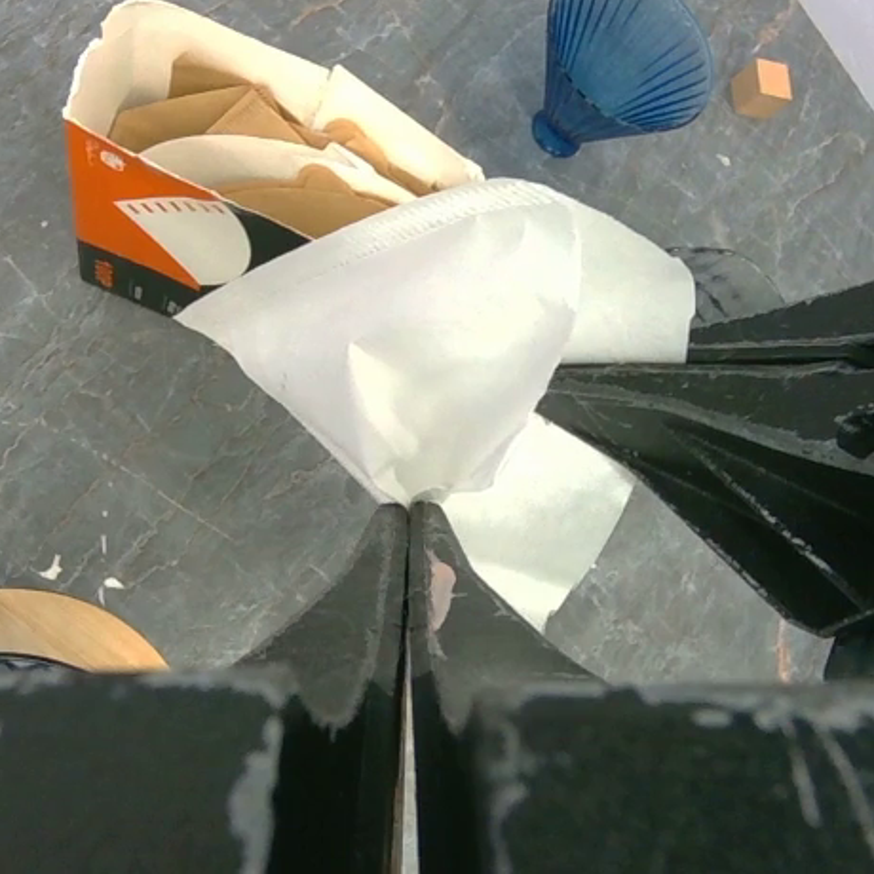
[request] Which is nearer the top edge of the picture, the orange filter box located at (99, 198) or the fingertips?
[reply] The orange filter box located at (99, 198).
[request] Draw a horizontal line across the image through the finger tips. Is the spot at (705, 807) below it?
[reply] Yes.
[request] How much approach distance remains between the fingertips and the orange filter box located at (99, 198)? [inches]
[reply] 6.6 in.
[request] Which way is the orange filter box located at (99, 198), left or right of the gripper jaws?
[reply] Left.
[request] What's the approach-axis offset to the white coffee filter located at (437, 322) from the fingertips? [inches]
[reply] 1.1 in.
